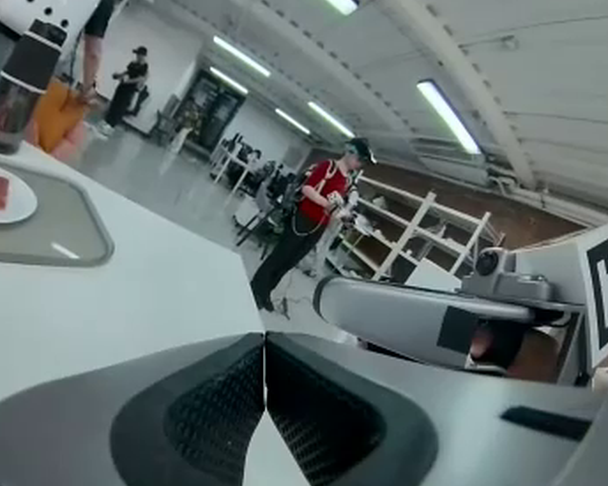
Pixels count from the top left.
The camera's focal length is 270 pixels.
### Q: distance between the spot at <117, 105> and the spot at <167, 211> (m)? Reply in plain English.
The Euclidean distance from the spot at <117, 105> to the spot at <167, 211> measures 2.738 metres.

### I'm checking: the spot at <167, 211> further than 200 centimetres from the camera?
yes

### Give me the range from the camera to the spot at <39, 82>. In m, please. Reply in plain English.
From where the picture was taken, the spot at <39, 82> is about 0.276 metres away.

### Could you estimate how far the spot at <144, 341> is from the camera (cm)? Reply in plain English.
The spot at <144, 341> has a depth from the camera of 26.5 centimetres.

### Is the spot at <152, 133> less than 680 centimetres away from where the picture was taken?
yes

